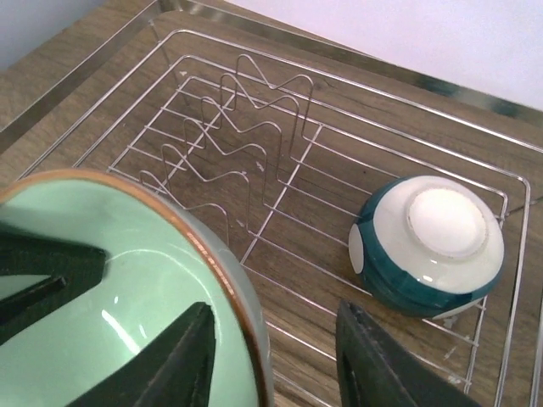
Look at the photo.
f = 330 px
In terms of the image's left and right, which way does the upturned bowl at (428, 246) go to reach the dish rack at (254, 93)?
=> Left.
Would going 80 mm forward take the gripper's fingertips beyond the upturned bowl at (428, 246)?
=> Nope.
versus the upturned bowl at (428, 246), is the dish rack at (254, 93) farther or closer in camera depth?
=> Farther.
